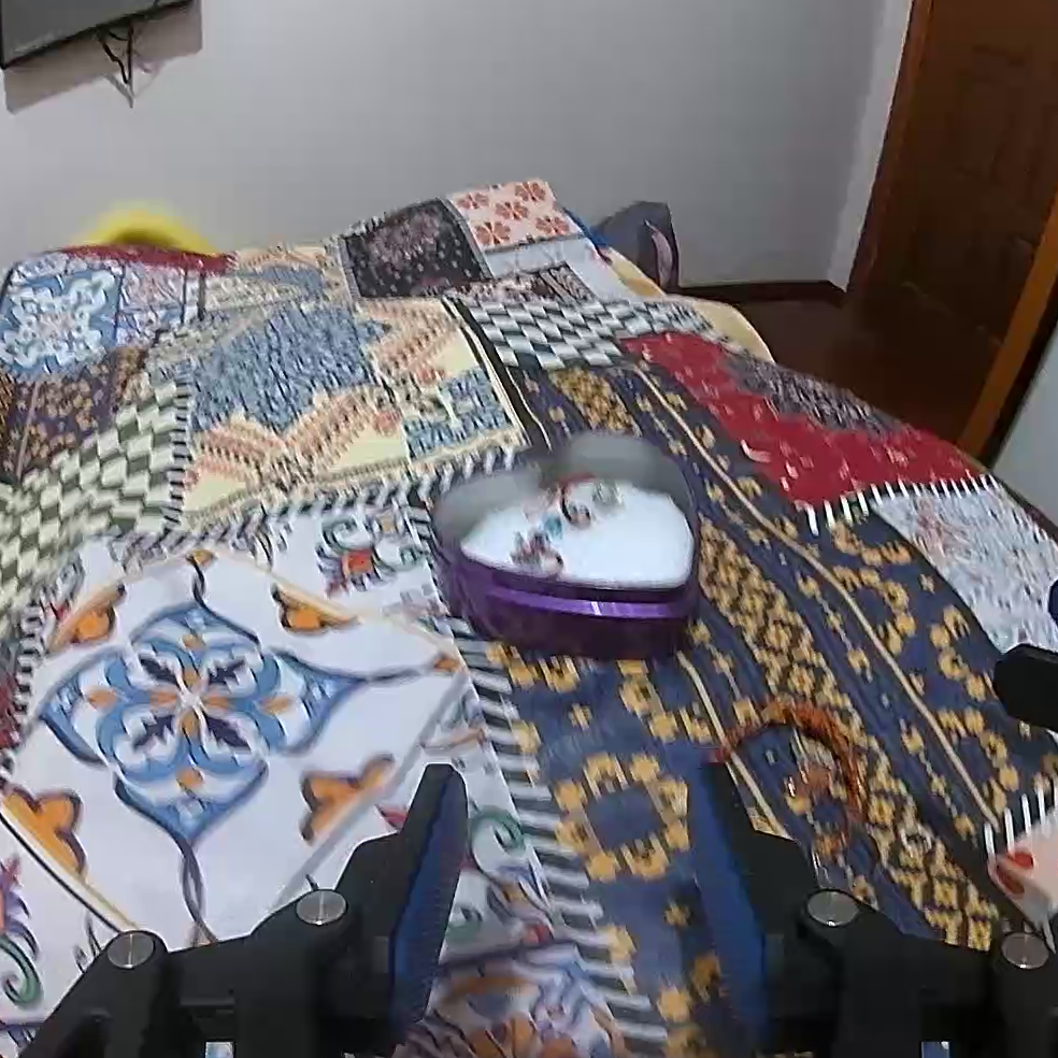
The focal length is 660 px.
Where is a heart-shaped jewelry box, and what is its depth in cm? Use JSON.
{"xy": [568, 552], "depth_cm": 24.2}
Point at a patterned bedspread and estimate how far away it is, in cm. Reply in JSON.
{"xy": [191, 668], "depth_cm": 19.7}
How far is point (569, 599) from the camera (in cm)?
21.0
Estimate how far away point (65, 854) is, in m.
0.129
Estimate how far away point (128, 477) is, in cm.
27.9
